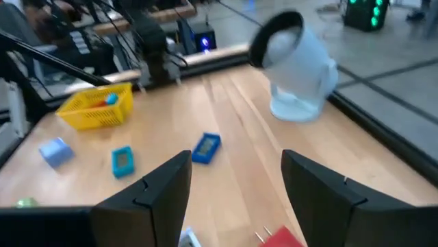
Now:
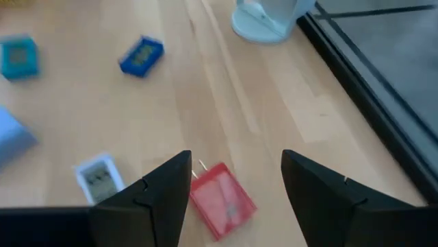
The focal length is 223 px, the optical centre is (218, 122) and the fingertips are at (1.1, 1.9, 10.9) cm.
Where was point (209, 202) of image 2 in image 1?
out of view
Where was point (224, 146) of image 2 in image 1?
[282, 211]
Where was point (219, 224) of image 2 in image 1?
out of view
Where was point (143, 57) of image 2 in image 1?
[206, 148]
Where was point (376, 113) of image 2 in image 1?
[434, 172]
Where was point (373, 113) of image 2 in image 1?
[431, 173]
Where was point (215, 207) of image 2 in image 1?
out of view
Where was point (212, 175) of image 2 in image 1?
[277, 239]
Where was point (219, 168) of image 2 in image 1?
[282, 232]
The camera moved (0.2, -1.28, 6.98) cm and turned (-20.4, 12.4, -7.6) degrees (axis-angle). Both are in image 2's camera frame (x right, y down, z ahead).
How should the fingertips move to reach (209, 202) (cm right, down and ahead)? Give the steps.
Same point in image 1: out of view, so can't triangulate
Estimated depth ≈ 20.1 cm
Right of the camera = (x - centre x) · depth / focal length = (209 - 218) · 20.1 / 223 = -0.8 cm
Down from the camera = (y - centre y) · depth / focal length = (202 - 122) · 20.1 / 223 = 7.2 cm
Offset = (right, down, depth) - fingertips = (-0.8, 7.2, 20.1) - (1.1, 1.9, 10.9) = (-1.9, 5.3, 9.2) cm
Between the fingers? no
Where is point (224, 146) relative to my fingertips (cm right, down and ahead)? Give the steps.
Same point in image 1: (282, 211)
Lens distortion: small, but the shift is too small to rely on once the turn is undone
Estimated depth ≈ 25.5 cm
Right of the camera = (x - centre x) · depth / focal length = (224 - 218) · 25.5 / 223 = 0.7 cm
Down from the camera = (y - centre y) · depth / focal length = (146 - 122) · 25.5 / 223 = 2.7 cm
Offset = (right, down, depth) - fingertips = (0.7, 2.7, 25.5) - (1.1, 1.9, 10.9) = (-0.4, 0.8, 14.6) cm
Between the fingers? no
